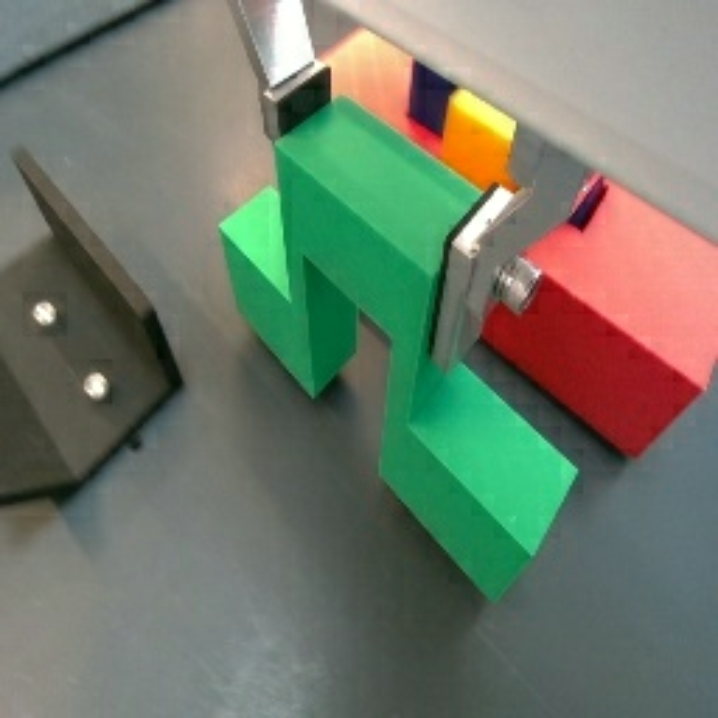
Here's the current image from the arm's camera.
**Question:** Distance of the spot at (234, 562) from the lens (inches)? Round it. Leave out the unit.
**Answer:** 7

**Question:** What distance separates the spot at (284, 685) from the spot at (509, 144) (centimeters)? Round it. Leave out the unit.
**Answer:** 19

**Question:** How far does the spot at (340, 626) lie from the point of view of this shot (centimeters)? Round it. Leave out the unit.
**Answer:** 18

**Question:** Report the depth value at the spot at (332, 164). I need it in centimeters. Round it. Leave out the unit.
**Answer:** 13

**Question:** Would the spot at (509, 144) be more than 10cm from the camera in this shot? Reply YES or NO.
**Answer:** YES

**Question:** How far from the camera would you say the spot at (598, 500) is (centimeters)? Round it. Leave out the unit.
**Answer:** 20

